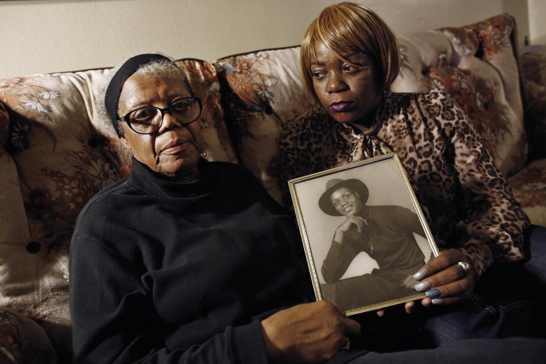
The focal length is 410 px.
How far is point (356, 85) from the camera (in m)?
0.847
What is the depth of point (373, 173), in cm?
75.2
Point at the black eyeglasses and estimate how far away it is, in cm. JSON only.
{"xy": [156, 115], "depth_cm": 72.8}
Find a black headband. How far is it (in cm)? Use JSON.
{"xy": [122, 78], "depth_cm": 74.3}
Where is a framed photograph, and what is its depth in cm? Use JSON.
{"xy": [362, 234], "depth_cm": 70.0}
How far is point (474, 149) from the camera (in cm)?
87.1
